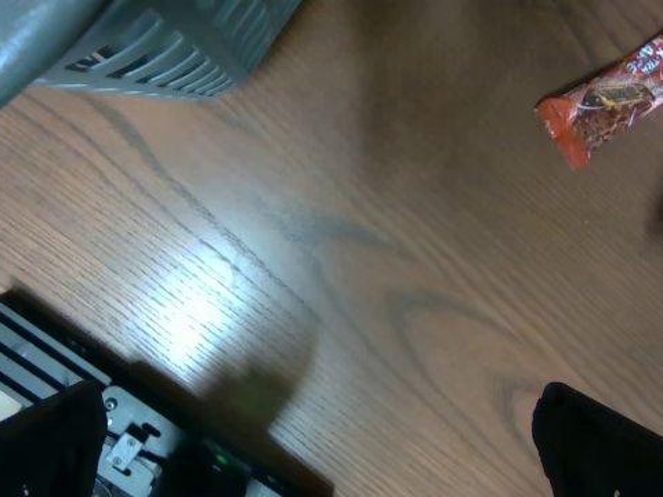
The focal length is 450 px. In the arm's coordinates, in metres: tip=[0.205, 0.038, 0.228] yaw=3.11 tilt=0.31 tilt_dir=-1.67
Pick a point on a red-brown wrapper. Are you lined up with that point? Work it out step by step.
Red-brown wrapper: at (596, 111)
Going straight down, the gripper lands at: (310, 248)
Error right in the picture ≈ 0.193 m
Error up in the picture ≈ 0.099 m
Picture right, in the arm's axes = (cos(yaw), sin(yaw)) = (cos(3.11), sin(3.11)) = (-1.000, 0.032)
Picture up, in the arm's axes = (-sin(yaw), cos(yaw)) = (-0.032, -1.000)
Move = error right × picture right + error up × picture up = 0.193 × (-1.000, 0.032) + 0.099 × (-0.032, -1.000) = (-0.196, -0.093) m
Goal = tip + move = (0.205, 0.038) + (-0.196, -0.093) = (0.009, -0.055) m
Length of the move = √((-0.196)² + (-0.093)²) = 0.217 m
Lined up (within 0.02 m)? 0.217 ≥ 0.02, so no
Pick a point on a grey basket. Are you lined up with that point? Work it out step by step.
Grey basket: at (163, 49)
Going straight down, the gripper lands at: (310, 248)
Error right in the picture ≈ -0.049 m
Error up in the picture ≈ 0.089 m
Picture right, in the arm's axes = (cos(yaw), sin(yaw)) = (cos(3.11), sin(3.11)) = (-1.000, 0.032)
Picture up, in the arm's axes = (-sin(yaw), cos(yaw)) = (-0.032, -1.000)
Move = error right × picture right + error up × picture up = -0.049 × (-1.000, 0.032) + 0.089 × (-0.032, -1.000) = (0.046, -0.091) m
Goal = tip + move = (0.205, 0.038) + (0.046, -0.091) = (0.251, -0.053) m
Length of the move = √(0.046² + (-0.091)²) = 0.102 m
Lined up (within 0.02 m)? 0.102 ≥ 0.02, so no
